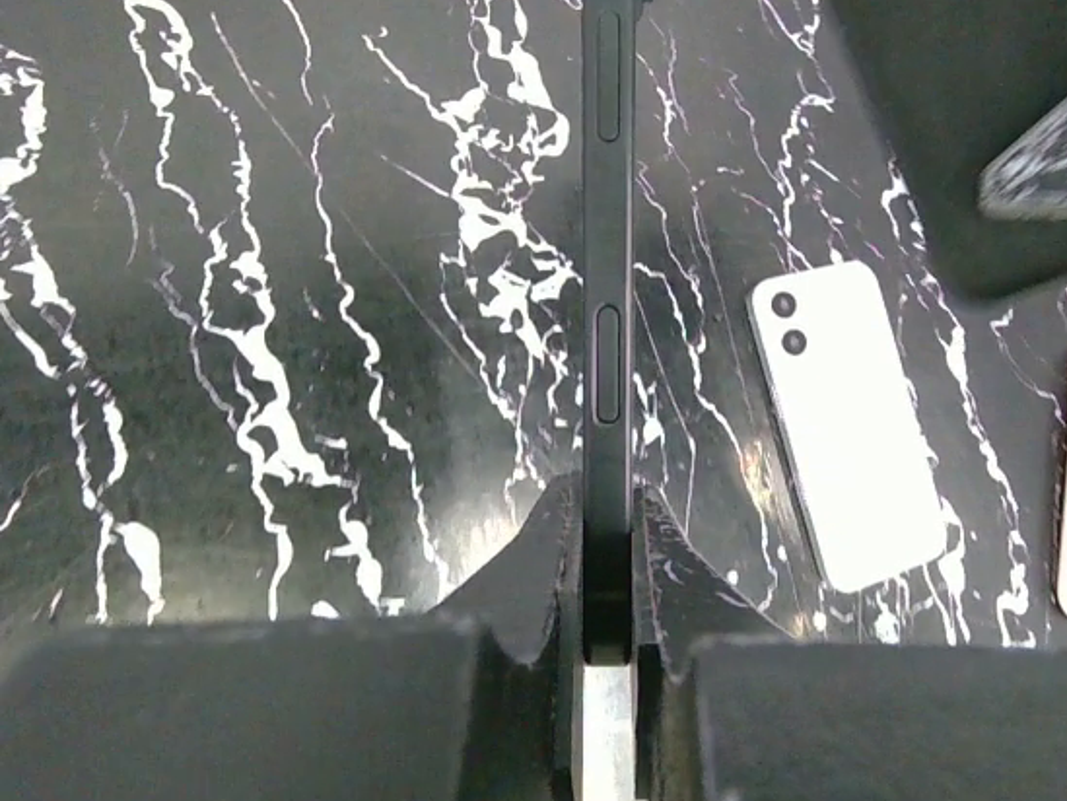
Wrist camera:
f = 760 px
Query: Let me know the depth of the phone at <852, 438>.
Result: 353 millimetres
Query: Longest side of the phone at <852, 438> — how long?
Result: 148 millimetres
